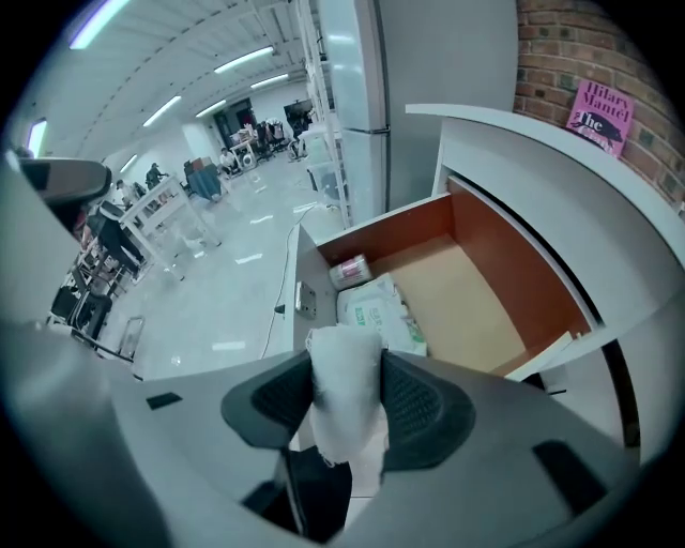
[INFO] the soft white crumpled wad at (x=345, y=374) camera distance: 8 centimeters.
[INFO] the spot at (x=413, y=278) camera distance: 29 centimeters.
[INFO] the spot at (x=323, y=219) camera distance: 134 centimeters.
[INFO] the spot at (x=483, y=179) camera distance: 15 centimeters.
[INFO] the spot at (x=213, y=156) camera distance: 297 centimeters.
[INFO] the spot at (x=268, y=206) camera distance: 175 centimeters.
